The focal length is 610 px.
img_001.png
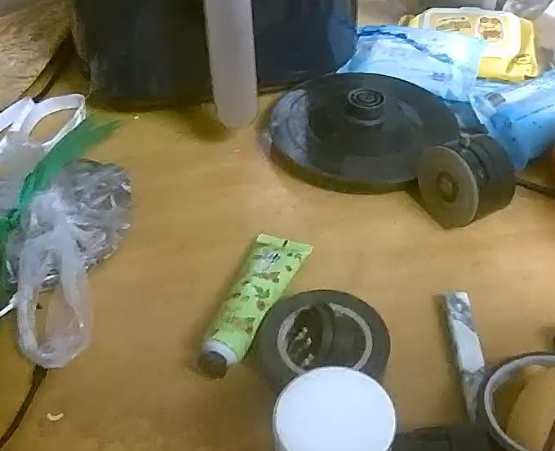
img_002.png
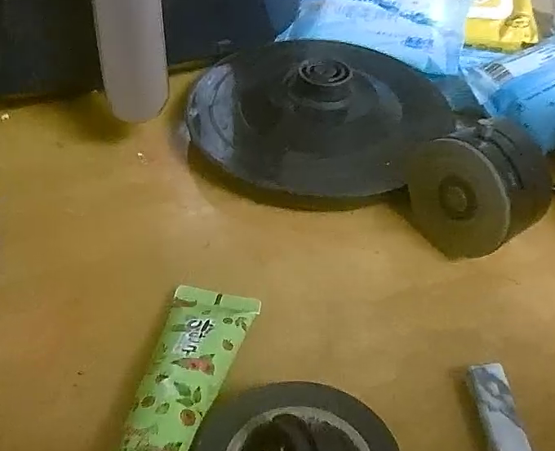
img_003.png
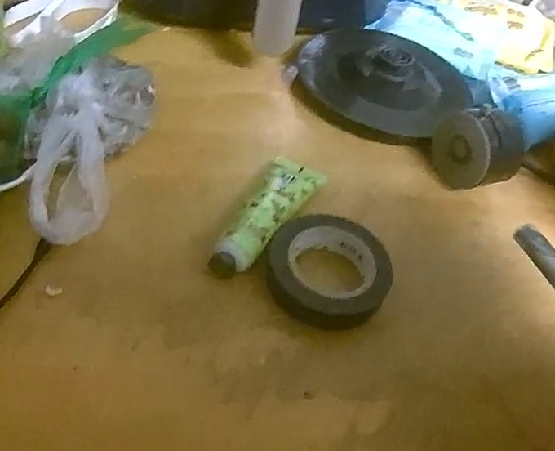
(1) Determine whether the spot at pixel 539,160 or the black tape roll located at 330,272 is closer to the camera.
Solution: The black tape roll located at 330,272.
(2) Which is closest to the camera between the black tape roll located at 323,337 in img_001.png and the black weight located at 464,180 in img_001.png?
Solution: The black tape roll.
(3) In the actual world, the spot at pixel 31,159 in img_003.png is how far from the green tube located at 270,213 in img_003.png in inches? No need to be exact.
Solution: About 6 in.
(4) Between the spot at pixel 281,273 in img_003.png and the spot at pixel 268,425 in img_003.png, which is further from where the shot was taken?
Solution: The spot at pixel 281,273 in img_003.png.
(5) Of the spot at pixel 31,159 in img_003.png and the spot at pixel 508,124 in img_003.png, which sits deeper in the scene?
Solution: The spot at pixel 508,124 in img_003.png.
